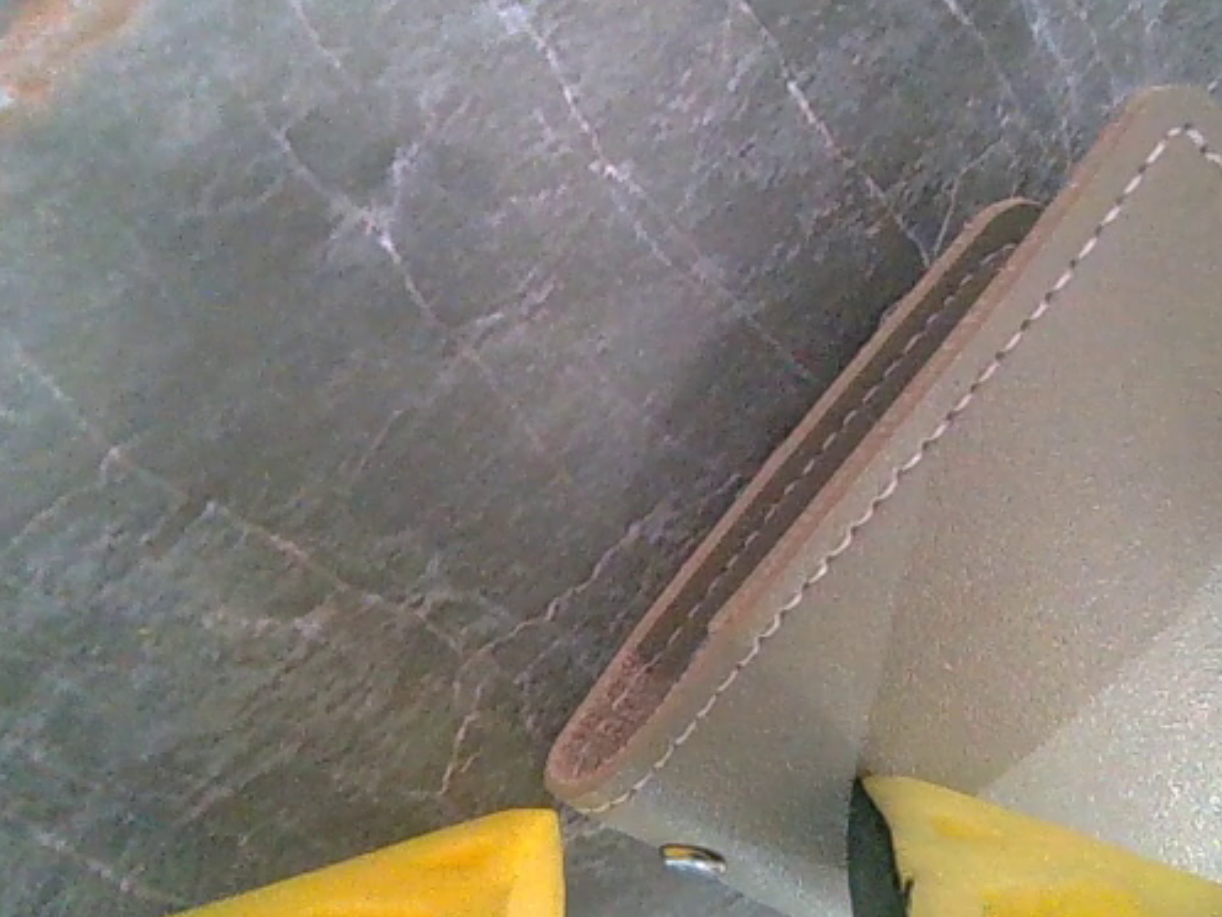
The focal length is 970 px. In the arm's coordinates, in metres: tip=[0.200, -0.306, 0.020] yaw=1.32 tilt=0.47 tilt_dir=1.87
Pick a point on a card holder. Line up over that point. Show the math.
Card holder: at (1075, 490)
Going straight down, the gripper lands at: (706, 827)
Offset right in the picture ≈ 0.030 m
Offset up in the picture ≈ 0.033 m
Picture right, in the arm's axes = (cos(yaw), sin(yaw)) = (cos(1.32), sin(1.32)) = (0.248, 0.969)
Picture up, in the arm's axes = (-sin(yaw), cos(yaw)) = (-0.969, 0.248)
Move = offset right × picture right + offset up × picture up = 0.030 × (0.248, 0.969) + 0.033 × (-0.969, 0.248) = (-0.025, 0.037) m
New position = tip + move = (0.200, -0.306) + (-0.025, 0.037) = (0.175, -0.269) m
Distance to move = √((-0.025)² + 0.037²) = 0.045 m
Already lined up (within 0.02 m)? 0.045 ≥ 0.02, so no
